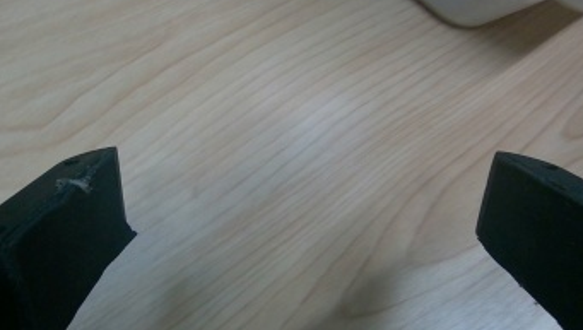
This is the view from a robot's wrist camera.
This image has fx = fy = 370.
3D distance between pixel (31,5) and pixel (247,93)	0.12 meters
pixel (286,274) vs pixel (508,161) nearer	pixel (508,161)
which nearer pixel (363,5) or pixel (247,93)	pixel (247,93)
